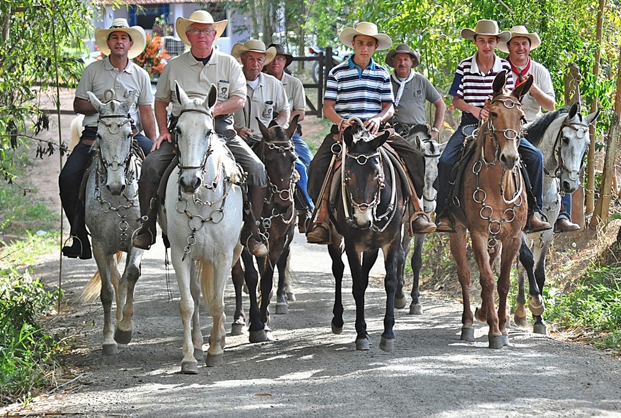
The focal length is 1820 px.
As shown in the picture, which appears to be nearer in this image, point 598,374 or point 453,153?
point 598,374

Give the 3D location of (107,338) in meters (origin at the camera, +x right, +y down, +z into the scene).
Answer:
(-1.99, 1.27, 17.84)

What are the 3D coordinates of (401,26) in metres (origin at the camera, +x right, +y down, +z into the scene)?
(1.45, -2.90, 28.94)

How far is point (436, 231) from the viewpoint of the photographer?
1952cm

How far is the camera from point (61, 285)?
25.4m

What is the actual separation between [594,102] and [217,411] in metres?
14.2

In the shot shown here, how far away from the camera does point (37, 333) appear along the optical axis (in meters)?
17.6

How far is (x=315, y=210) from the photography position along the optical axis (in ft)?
62.6

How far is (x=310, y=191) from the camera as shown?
19.7 meters

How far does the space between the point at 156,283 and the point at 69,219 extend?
6736 millimetres

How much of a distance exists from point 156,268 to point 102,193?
11.3 metres

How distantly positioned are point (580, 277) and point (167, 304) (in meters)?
5.29

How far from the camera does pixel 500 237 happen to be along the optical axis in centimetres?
1845

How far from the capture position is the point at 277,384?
14836mm

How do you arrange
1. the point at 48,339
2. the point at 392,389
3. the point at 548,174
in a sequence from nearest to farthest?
the point at 392,389 → the point at 48,339 → the point at 548,174

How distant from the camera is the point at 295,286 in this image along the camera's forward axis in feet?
88.4

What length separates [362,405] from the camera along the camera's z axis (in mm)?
13328

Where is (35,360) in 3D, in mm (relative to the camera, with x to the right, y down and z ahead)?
(-2431, 1335, 16078)

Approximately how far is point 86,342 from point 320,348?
8.39 ft

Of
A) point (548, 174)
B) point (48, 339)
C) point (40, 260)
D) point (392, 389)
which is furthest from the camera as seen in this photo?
point (40, 260)

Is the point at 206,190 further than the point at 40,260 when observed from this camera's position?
No

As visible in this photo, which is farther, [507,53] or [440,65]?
[440,65]

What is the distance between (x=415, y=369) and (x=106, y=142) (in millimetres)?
3704
